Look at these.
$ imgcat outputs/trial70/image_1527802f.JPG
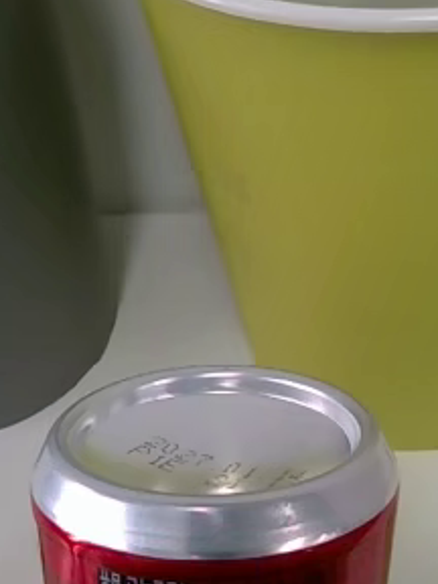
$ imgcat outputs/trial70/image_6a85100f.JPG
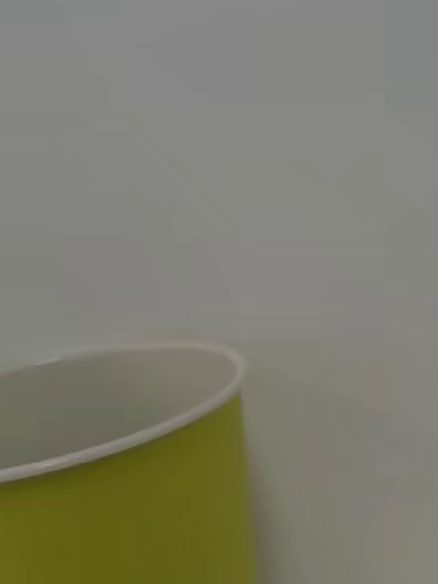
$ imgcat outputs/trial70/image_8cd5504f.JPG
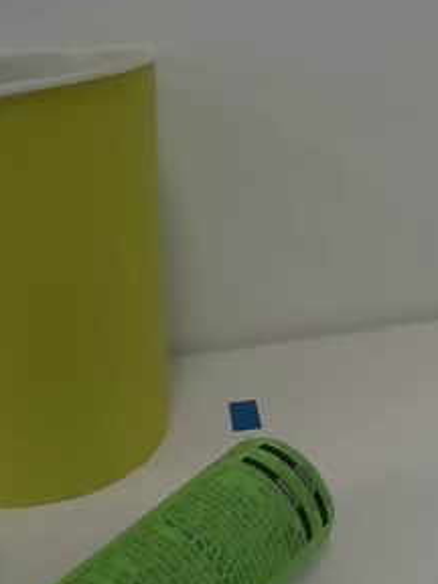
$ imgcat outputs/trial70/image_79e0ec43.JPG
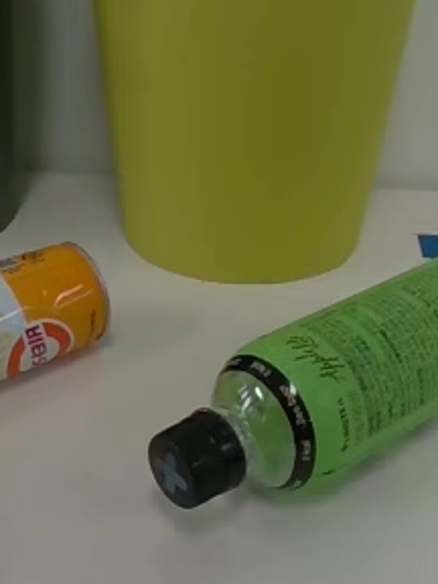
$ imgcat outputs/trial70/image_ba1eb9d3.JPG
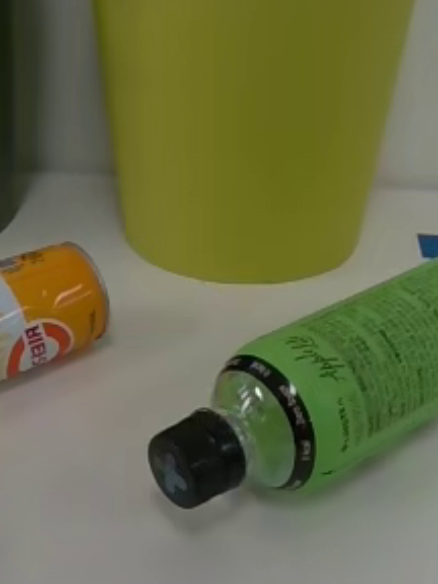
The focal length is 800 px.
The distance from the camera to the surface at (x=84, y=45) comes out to 23 in.
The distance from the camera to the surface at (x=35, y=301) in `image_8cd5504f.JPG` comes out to 16 in.
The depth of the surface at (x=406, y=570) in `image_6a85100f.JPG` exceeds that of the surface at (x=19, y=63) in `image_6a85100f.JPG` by 3 in.
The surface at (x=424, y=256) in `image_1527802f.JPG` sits 10 in from the camera.
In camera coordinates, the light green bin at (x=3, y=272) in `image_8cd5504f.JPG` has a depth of 15 in.
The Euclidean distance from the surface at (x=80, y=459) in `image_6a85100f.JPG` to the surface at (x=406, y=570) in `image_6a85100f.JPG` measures 13 in.
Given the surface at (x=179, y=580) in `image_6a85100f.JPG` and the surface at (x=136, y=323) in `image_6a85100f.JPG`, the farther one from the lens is the surface at (x=136, y=323) in `image_6a85100f.JPG`.
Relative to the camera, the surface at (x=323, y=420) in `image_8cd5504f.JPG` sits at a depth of 20 in.
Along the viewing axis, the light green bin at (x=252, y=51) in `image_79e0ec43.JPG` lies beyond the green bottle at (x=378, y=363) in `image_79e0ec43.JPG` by 4 in.
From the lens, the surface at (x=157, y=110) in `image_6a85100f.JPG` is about 18 in away.
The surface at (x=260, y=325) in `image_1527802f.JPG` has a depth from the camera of 14 in.
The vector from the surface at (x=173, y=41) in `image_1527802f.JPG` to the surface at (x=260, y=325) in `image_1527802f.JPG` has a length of 6 in.
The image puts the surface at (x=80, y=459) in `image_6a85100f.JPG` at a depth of 12 in.
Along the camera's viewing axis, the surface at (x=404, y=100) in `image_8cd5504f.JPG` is 22 in out.
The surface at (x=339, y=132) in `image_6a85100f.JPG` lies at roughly 19 in from the camera.
